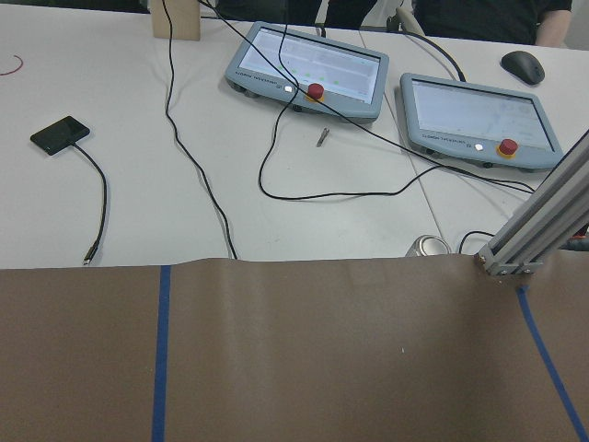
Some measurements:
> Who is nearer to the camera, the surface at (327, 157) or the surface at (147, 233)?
Pretty sure it's the surface at (147, 233).
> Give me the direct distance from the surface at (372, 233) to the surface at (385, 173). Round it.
They're about 5 in apart.
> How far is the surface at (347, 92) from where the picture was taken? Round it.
32 in from the camera.
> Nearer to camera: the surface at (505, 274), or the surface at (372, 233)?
Should be the surface at (505, 274).
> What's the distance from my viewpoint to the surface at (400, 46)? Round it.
40 in, roughly.
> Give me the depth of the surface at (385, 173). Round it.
About 29 in.
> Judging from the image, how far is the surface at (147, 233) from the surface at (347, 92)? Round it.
Just about 18 in.
